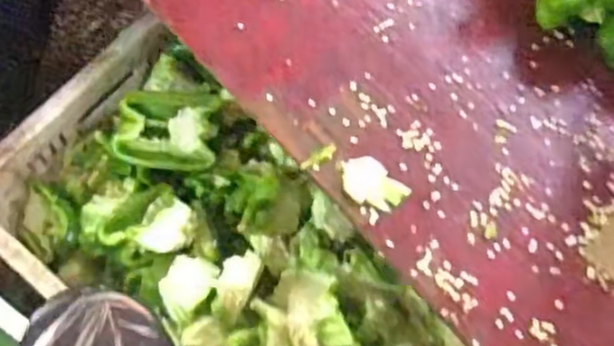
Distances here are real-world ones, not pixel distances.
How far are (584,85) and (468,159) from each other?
0.12 metres

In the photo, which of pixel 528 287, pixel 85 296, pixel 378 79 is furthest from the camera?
pixel 378 79

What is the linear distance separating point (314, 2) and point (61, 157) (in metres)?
0.30

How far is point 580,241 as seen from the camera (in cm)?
49.3

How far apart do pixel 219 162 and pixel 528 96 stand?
0.931 ft

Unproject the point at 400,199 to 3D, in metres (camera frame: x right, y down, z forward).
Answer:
(0.067, 0.019, 0.504)

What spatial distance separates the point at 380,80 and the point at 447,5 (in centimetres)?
9.5

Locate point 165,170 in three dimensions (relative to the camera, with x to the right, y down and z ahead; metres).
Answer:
(-0.135, -0.003, 0.645)

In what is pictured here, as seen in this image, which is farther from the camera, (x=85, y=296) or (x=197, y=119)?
(x=197, y=119)

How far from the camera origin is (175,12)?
22.61 inches

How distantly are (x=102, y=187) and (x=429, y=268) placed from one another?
0.34m

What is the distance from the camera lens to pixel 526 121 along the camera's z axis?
53.0 centimetres

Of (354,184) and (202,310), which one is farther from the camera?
(202,310)

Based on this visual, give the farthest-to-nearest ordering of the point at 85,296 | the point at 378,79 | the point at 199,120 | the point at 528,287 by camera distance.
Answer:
the point at 199,120 → the point at 378,79 → the point at 528,287 → the point at 85,296

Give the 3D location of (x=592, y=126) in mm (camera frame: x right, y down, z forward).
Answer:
(215, -36, 527)

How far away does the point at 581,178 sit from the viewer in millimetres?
512

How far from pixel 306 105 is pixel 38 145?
0.884ft

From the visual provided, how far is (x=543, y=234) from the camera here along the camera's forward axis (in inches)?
19.45

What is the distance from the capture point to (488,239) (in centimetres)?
49.2

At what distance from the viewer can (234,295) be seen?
54.3 centimetres

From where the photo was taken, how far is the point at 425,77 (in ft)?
1.79

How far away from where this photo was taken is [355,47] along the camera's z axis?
1.829ft

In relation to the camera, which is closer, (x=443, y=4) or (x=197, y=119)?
(x=443, y=4)
